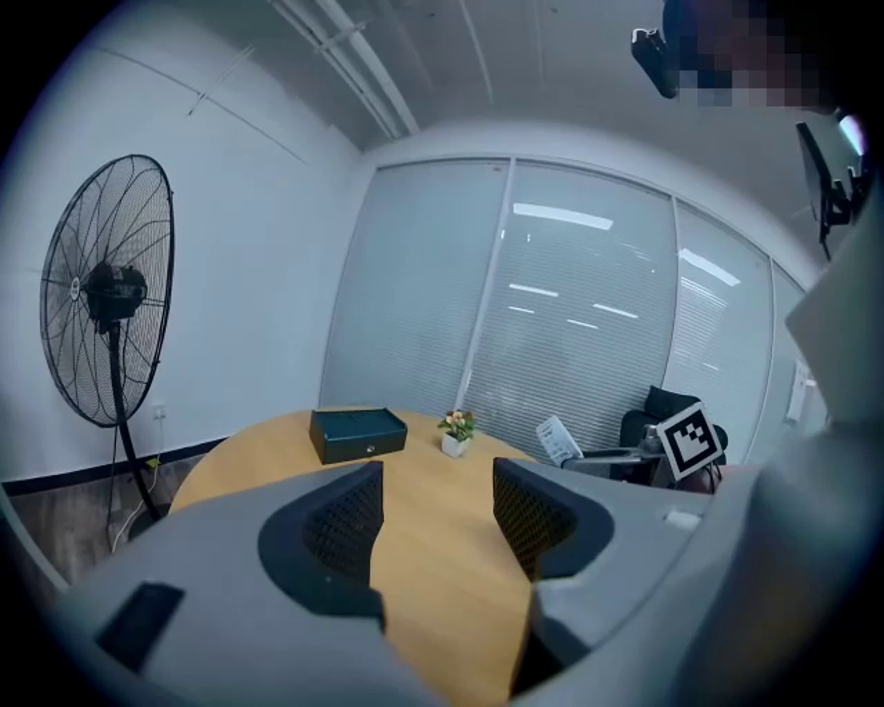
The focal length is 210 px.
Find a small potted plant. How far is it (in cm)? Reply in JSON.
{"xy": [459, 423], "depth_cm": 63.9}
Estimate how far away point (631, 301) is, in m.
0.907
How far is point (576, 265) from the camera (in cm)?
100.4
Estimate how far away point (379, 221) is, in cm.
139.9
